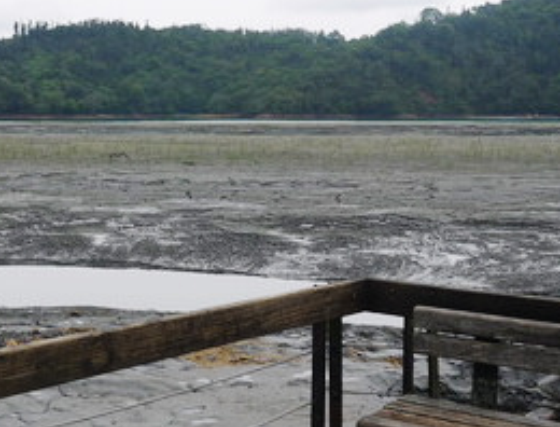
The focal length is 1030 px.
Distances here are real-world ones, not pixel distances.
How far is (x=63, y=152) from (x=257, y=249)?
3175 cm

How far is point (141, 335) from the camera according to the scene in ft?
12.2

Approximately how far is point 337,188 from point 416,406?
1026 inches

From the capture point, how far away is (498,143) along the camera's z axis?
5627cm

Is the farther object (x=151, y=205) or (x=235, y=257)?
(x=151, y=205)

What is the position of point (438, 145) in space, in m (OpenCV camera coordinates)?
(7.95, -3.45, 54.09)

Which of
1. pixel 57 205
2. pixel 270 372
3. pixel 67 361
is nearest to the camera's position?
pixel 67 361

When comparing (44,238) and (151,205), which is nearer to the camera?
(44,238)

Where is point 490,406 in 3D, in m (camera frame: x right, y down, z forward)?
(0.91, 0.85, 4.72)

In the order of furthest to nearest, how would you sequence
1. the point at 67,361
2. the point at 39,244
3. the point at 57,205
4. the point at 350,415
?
1. the point at 57,205
2. the point at 39,244
3. the point at 350,415
4. the point at 67,361

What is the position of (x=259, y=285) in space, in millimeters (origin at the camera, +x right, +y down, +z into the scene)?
(-306, 1043, 15020)

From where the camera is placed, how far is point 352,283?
15.9ft

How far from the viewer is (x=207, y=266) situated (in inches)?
653

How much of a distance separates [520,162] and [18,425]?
36257mm

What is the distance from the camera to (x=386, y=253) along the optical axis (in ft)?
58.8

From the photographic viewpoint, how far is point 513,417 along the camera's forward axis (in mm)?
4506

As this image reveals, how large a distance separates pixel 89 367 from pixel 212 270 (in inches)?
502

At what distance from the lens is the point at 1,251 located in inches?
706

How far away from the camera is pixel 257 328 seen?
427cm

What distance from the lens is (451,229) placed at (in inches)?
830

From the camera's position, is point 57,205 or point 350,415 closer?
point 350,415

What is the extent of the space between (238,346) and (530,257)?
8.00 m

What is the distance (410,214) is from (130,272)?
9.43 m
